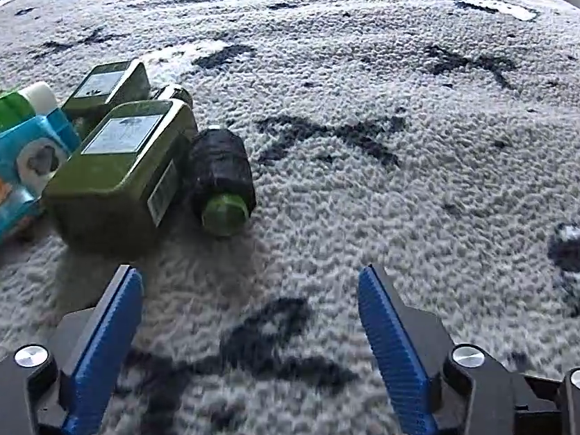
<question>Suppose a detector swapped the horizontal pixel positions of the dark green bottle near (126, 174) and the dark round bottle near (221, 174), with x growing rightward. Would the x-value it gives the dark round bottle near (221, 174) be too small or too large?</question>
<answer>too small</answer>
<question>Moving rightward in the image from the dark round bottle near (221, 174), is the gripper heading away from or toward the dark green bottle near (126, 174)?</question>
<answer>away from</answer>
